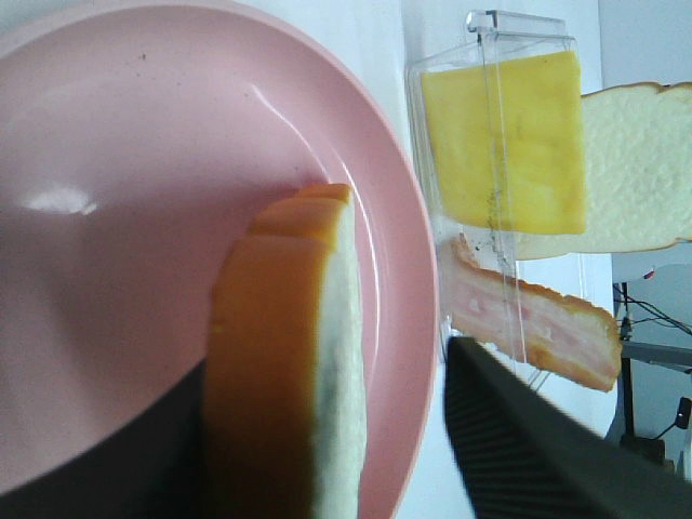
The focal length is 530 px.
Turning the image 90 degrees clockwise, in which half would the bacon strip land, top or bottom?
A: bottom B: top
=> A: bottom
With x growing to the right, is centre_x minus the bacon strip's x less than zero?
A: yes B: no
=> A: yes
